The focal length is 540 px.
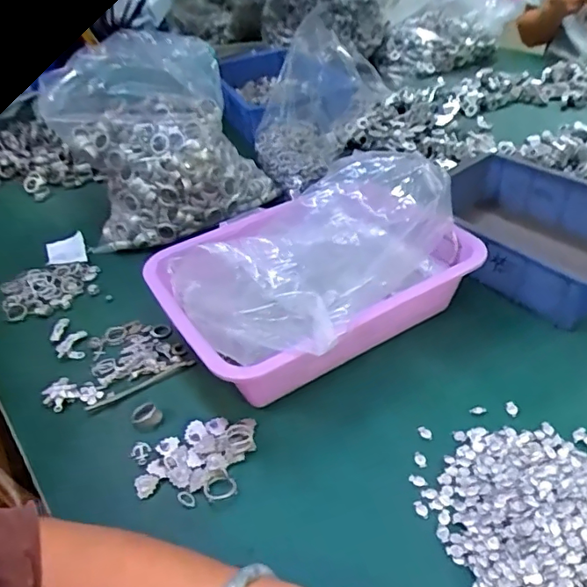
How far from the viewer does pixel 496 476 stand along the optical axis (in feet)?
1.377

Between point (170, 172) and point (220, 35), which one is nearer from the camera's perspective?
point (170, 172)

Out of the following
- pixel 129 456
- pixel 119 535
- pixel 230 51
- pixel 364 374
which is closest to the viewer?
pixel 119 535

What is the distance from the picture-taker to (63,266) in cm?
66.7

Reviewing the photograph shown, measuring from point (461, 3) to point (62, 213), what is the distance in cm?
88.7

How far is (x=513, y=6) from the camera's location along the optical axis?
1.063 metres

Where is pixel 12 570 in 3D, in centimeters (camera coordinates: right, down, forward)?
(-14.5, 14.4, 28.0)

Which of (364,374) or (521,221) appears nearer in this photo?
(364,374)

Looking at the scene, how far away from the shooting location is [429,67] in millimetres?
1126

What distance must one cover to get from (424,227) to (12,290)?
0.487 metres

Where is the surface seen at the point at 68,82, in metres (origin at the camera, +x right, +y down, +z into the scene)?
(-0.251, -0.236, 0.603)

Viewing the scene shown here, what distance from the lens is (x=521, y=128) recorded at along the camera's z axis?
0.925 meters

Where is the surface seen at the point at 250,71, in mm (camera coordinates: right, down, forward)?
(-83, -426, 1038)

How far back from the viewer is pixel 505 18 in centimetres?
107.6

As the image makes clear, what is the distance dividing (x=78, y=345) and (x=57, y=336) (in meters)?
0.040

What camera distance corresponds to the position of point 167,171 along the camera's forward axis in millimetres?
632

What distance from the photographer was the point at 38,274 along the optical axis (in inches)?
26.16

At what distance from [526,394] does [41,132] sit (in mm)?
829

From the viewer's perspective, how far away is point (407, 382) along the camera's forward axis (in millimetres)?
503

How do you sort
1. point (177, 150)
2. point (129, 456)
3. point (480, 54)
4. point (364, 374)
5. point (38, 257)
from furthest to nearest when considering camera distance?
point (480, 54) → point (38, 257) → point (177, 150) → point (364, 374) → point (129, 456)

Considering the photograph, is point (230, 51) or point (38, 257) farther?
point (230, 51)

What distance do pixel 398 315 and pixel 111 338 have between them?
0.301 m

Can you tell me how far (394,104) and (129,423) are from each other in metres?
0.730
